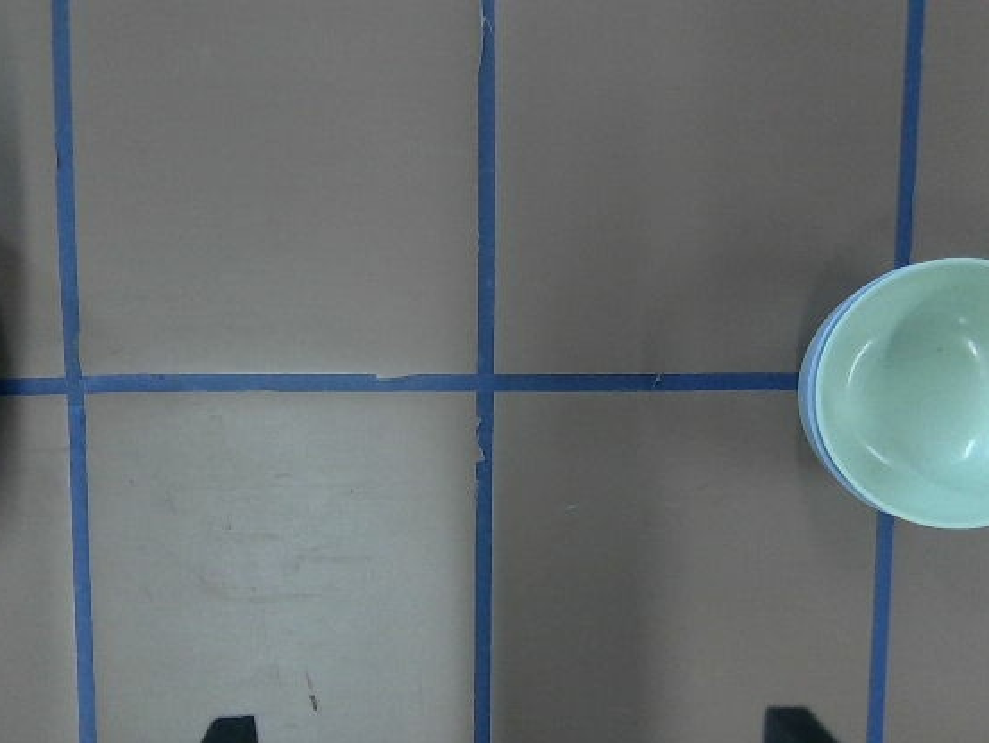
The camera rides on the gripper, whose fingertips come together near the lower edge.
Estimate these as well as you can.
What three-part shift, in the hand's frame, reaches the green bowl seen at 920,394?
(a) left by 26 centimeters, up by 4 centimeters, forward by 33 centimeters
(b) right by 26 centimeters, down by 4 centimeters, forward by 33 centimeters
(c) left by 26 centimeters, down by 4 centimeters, forward by 33 centimeters
(d) right by 26 centimeters, up by 4 centimeters, forward by 33 centimeters

d

